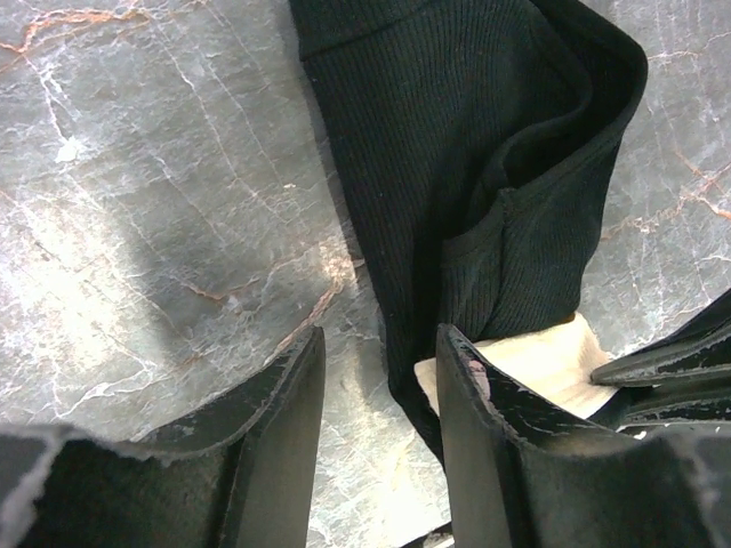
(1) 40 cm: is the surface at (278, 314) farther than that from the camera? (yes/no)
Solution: no
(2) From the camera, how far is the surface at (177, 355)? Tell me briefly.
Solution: The surface at (177, 355) is at a depth of 14.7 cm.
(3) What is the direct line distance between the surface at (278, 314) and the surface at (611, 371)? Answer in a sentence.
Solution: Taking depth into account, the surface at (278, 314) and the surface at (611, 371) are 10.8 cm apart.
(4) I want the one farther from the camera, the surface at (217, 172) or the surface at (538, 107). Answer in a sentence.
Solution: Between the surface at (217, 172) and the surface at (538, 107), the object deeper in the scene is the surface at (538, 107).
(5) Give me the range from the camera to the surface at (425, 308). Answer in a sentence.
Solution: Measured from the camera, the surface at (425, 308) is 16.4 cm away.
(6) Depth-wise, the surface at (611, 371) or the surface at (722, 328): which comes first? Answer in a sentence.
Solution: Comparing the surface at (611, 371) and the surface at (722, 328), the smaller distance from the camera belongs to the surface at (722, 328).
